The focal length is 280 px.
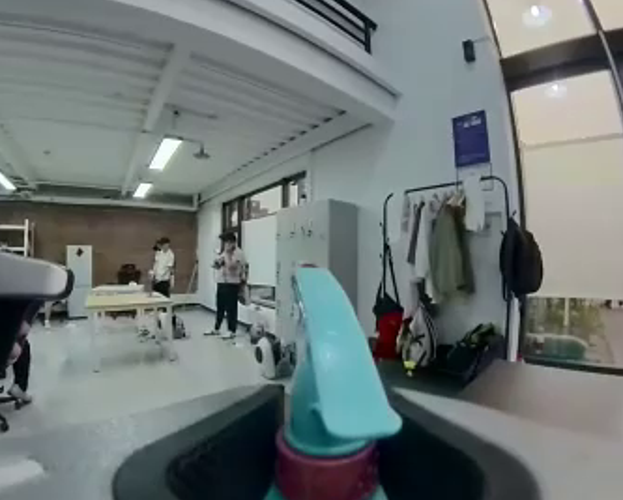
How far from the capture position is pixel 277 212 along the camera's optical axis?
127.04 inches

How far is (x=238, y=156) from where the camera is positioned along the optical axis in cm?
421.1

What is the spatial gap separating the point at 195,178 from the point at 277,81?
3.77 m

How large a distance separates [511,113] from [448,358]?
6.686ft

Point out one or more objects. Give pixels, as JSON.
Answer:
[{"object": "red collar", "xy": [326, 476]}]

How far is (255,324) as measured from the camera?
402.7 cm

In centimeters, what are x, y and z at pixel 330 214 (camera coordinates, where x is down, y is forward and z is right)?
(-33.3, 264.1, 17.4)

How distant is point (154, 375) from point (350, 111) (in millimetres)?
3323

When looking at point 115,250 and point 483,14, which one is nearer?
point 483,14

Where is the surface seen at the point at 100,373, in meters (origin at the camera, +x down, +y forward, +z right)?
(1.348, 2.617, -2.339)

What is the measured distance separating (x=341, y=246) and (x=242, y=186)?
2973 millimetres

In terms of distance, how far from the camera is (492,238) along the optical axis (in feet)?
6.05

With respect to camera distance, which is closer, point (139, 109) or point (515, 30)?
point (515, 30)

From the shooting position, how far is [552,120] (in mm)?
1701

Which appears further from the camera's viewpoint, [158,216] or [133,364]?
[158,216]

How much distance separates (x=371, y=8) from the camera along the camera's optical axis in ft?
8.85

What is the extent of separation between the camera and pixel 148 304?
3.02 meters

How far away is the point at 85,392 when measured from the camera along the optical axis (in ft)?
7.08
